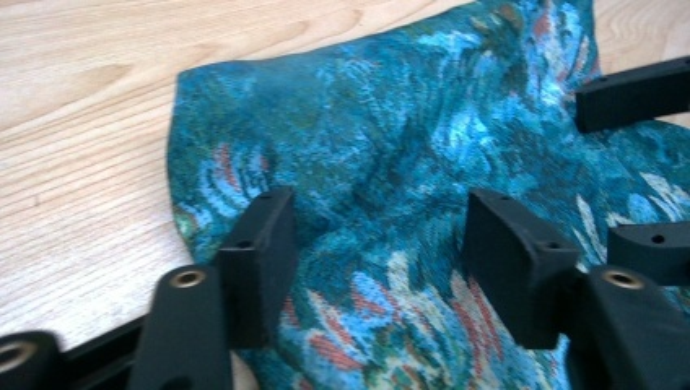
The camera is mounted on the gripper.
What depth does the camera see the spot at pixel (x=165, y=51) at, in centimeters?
14.7 centimeters.

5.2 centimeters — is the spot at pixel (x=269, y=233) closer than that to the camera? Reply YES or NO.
NO.

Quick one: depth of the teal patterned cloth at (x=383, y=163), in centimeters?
10.3 centimeters.

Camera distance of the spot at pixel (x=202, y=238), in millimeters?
87 millimeters.

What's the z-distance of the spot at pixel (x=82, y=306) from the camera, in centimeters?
9.2 centimeters.

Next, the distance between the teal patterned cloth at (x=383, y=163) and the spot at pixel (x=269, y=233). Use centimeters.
4.4 centimeters.

